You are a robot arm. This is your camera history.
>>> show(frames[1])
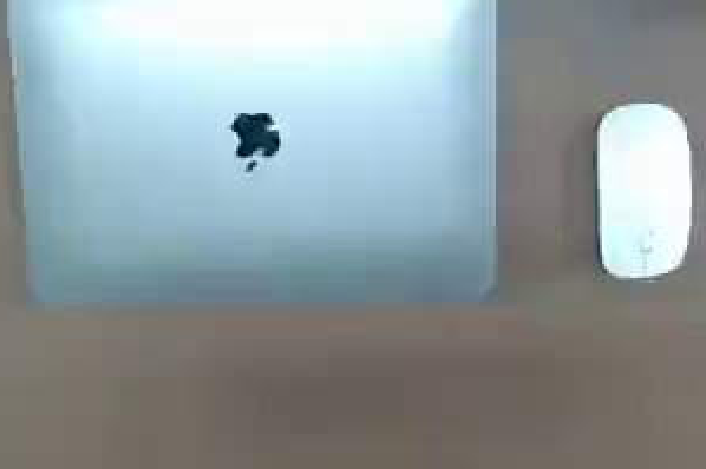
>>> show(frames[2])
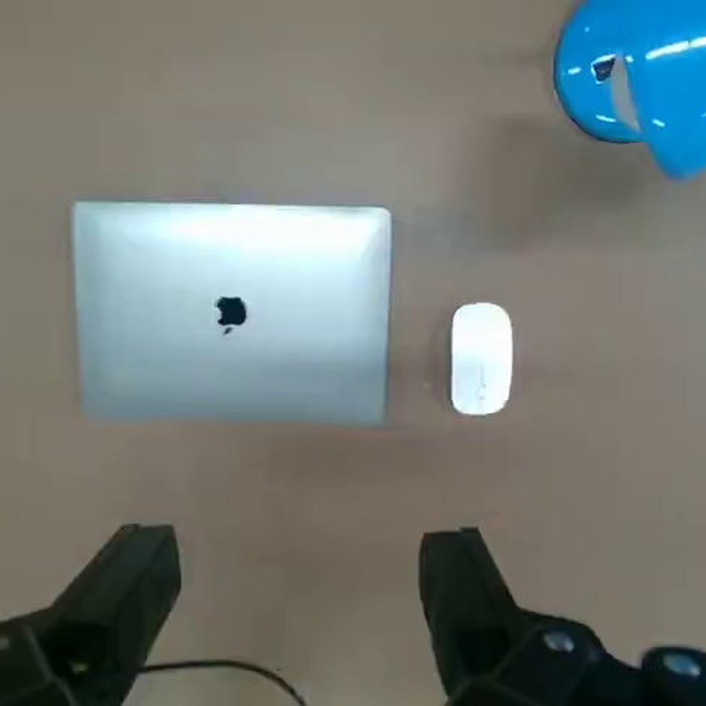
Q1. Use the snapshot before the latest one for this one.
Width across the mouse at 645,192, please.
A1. 6.2 cm, roughly.

